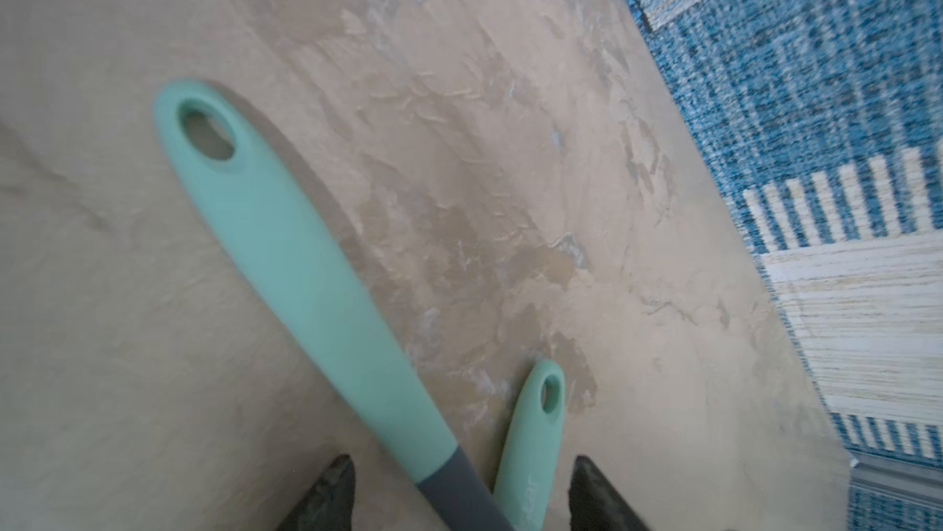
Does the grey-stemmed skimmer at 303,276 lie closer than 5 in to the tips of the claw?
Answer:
yes
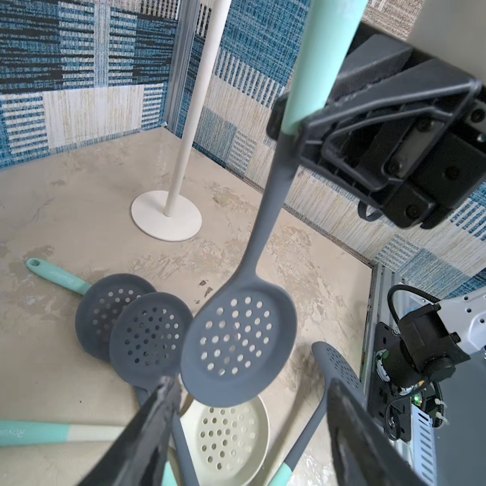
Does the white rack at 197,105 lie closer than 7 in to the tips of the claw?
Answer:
no
